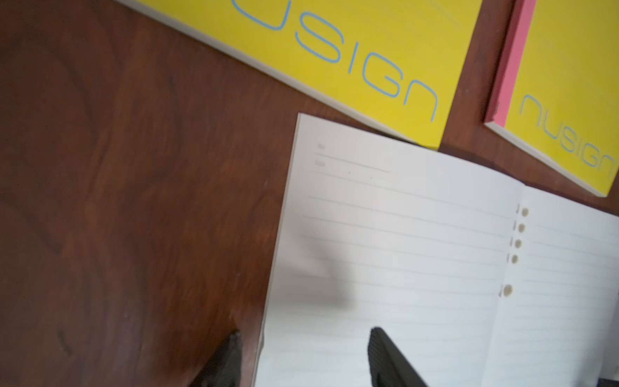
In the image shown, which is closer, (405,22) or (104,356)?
(104,356)

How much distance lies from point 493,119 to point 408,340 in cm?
12.2

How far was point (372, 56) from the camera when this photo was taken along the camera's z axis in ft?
0.34

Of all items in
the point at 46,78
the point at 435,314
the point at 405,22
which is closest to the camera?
the point at 46,78

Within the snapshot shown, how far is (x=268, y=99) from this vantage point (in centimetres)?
9.4

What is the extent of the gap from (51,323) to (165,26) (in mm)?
100

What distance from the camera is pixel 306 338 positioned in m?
0.10

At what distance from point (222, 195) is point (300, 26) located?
6.8 centimetres

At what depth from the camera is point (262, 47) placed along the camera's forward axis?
88mm

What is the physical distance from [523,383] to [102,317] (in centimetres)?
25.7

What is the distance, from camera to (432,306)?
129mm

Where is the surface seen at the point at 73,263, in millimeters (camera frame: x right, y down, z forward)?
(-78, 22, 77)

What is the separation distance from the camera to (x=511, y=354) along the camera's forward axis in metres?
0.16

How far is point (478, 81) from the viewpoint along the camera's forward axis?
13.2cm

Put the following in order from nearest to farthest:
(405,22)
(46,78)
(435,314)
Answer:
(46,78) → (405,22) → (435,314)

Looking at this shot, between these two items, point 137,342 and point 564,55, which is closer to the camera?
point 137,342

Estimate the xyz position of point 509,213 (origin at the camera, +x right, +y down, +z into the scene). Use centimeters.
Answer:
(12.3, 1.2, 14.5)

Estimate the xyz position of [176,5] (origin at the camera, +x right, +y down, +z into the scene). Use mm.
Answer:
(-43, -57, 79)

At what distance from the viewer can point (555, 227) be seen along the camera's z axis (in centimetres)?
16.2

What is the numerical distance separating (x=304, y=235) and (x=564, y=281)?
208 millimetres

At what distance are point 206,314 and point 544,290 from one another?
0.721ft

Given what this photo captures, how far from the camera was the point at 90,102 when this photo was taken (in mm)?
76
